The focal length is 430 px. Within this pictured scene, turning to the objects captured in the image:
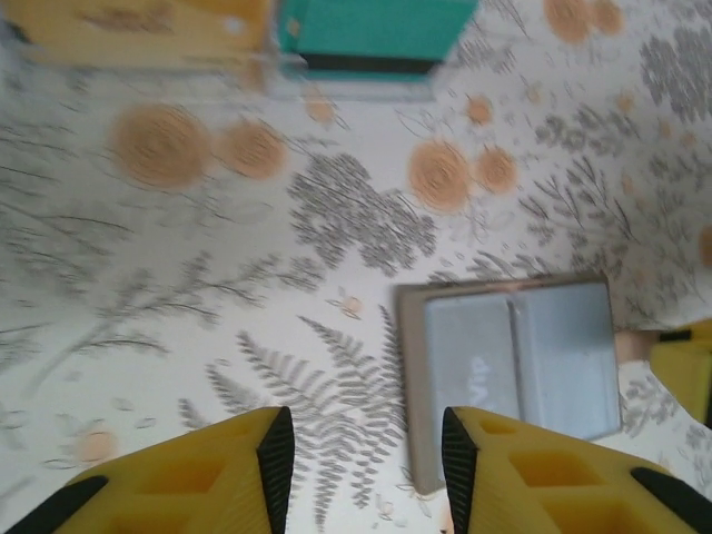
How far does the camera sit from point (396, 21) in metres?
0.20

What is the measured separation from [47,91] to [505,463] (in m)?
0.22

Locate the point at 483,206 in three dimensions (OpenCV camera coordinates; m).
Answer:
(0.074, -0.037, 0.260)

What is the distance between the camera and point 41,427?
16.7 centimetres

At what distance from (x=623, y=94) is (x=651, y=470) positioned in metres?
0.34

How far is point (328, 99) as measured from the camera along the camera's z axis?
227 millimetres

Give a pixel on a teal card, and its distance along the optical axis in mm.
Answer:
(373,35), 204 mm

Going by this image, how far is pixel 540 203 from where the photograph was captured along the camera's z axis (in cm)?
27.8

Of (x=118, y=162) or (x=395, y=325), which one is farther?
(x=395, y=325)

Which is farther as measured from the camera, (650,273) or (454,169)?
(650,273)

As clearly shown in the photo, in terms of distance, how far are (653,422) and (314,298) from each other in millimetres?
259

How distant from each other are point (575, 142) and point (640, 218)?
7.8cm

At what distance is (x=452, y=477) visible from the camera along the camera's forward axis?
8.6 centimetres

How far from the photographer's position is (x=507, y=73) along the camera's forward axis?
0.28m

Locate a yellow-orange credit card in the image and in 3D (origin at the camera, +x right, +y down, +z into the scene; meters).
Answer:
[134, 28], at (-0.090, -0.095, 0.170)

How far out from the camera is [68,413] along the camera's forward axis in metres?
0.17

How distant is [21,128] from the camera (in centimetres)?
17.4

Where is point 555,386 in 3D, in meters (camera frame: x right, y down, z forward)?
(0.117, 0.071, 0.257)

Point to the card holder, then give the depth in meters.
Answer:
(506, 366), 0.245 meters

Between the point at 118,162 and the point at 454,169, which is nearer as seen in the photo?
the point at 118,162
